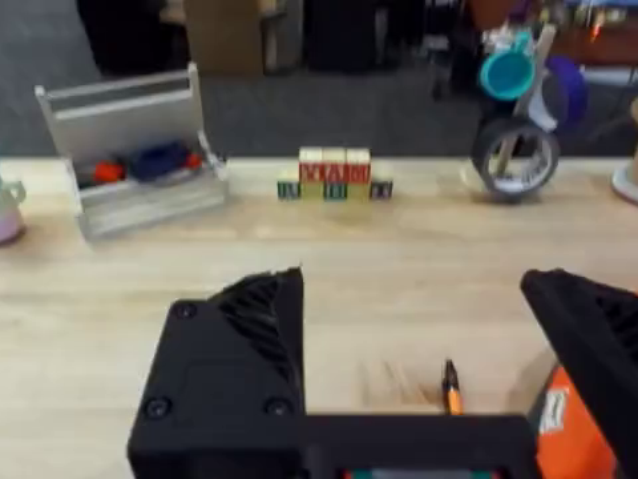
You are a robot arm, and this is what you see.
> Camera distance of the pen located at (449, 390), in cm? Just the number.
42.0
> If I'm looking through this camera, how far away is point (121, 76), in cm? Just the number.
315.1
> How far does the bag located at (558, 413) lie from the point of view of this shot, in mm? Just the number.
362
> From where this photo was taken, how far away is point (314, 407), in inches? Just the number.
16.2
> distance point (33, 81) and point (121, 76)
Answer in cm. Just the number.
53.0
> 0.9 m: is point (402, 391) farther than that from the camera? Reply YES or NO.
NO
